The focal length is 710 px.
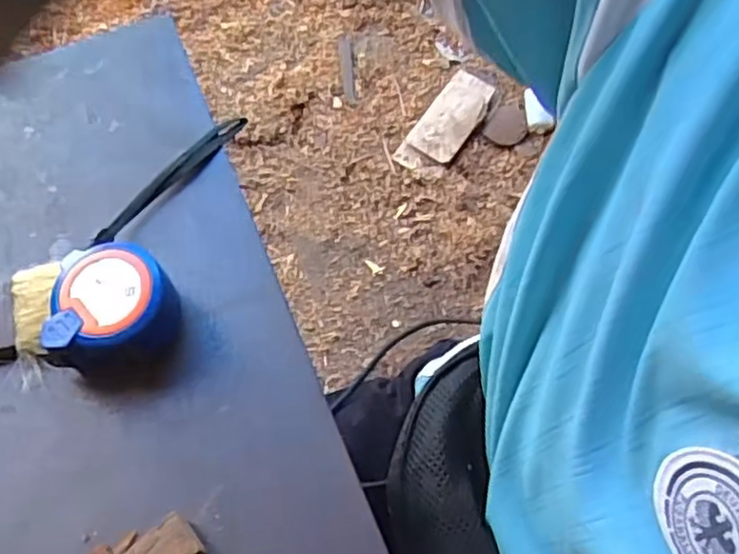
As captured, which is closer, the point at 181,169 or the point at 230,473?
the point at 230,473

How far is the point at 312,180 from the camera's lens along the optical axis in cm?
128.7

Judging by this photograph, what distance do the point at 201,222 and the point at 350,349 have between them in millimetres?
738

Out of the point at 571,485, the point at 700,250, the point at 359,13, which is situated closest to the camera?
the point at 700,250

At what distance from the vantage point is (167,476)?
0.363 meters

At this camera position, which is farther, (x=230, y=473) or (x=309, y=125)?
(x=309, y=125)

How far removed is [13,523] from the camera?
356 mm

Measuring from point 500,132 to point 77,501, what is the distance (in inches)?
44.51

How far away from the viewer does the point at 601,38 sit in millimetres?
276

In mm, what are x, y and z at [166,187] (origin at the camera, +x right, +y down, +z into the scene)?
(-126, -56, 438)

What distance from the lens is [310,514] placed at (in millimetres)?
356

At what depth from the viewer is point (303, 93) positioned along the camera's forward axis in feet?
4.411

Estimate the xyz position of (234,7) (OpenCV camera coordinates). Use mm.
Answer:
(-278, -557, 1457)

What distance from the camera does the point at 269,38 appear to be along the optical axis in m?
1.422

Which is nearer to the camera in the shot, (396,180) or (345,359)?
(345,359)

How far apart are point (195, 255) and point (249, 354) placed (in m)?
0.073

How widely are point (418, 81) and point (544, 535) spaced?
114.4cm

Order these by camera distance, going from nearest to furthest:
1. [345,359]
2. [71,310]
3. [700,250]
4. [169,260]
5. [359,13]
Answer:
[700,250] < [71,310] < [169,260] < [345,359] < [359,13]

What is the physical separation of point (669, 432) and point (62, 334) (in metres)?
0.287

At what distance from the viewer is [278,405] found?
0.381 m

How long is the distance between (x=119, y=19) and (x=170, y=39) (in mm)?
1068

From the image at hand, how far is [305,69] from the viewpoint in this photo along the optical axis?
4.547ft

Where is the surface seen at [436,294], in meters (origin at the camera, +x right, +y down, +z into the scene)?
(0.115, 0.030, 1.206)
